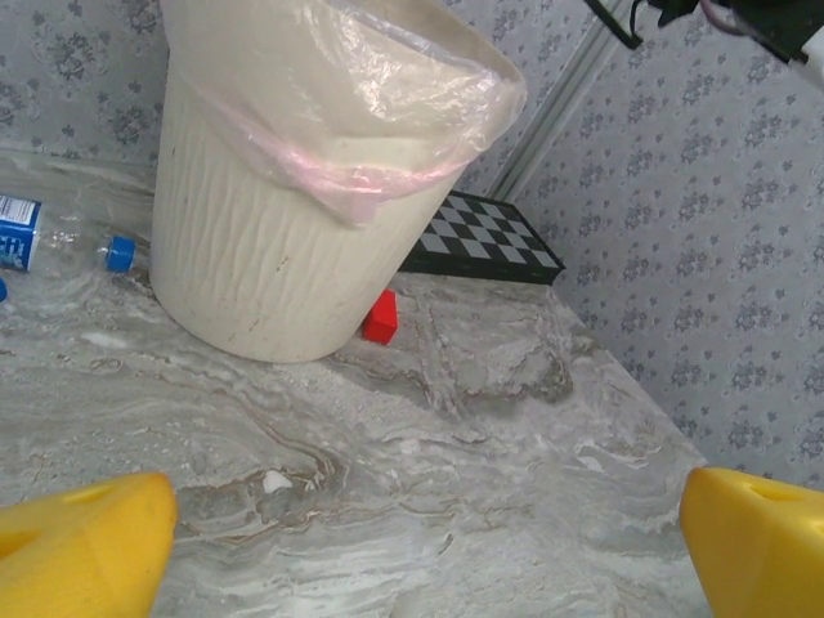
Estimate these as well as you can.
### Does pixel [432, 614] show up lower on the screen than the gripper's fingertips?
Yes.

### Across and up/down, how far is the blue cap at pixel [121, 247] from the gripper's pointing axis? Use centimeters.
The in-plane displacement from the gripper axis to the blue cap at pixel [121, 247] amounts to 26.2 cm left and 6.7 cm down.

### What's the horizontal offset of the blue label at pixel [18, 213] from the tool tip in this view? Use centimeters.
Roughly 31.2 cm left for the blue label at pixel [18, 213].

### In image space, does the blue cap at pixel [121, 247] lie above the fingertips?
Yes.

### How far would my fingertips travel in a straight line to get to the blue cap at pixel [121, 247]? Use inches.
Around 17.2 in, I'd say.

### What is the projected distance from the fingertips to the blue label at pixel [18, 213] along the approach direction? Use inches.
Estimated 12.1 in.

